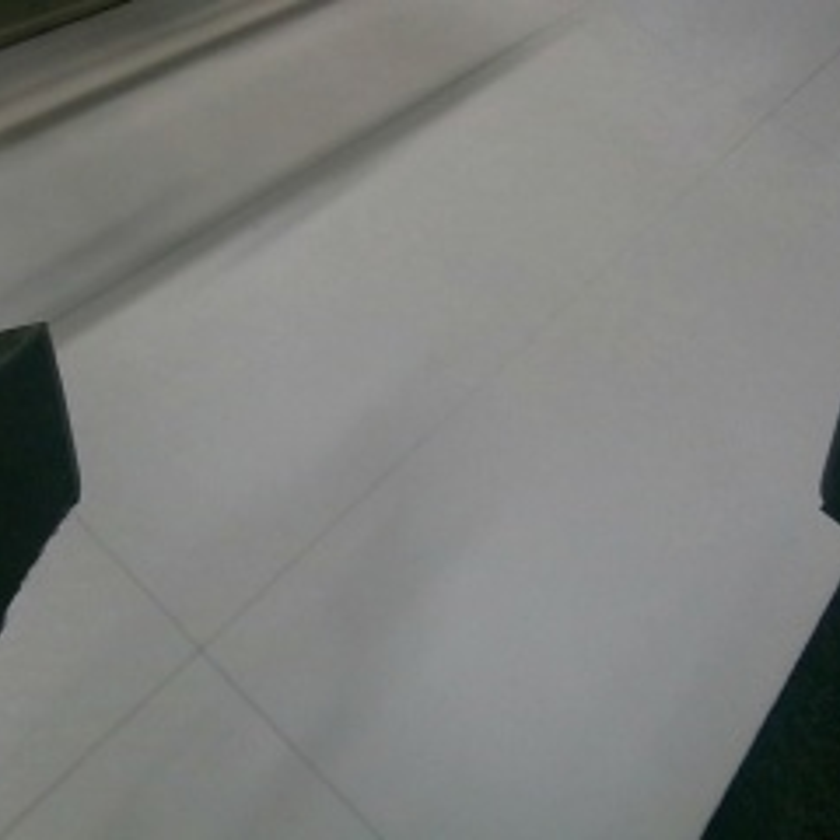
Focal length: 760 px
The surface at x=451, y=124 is 0.000 m above the tabletop.
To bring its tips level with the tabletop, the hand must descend 0.086 m.
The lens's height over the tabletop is 0.175 m.
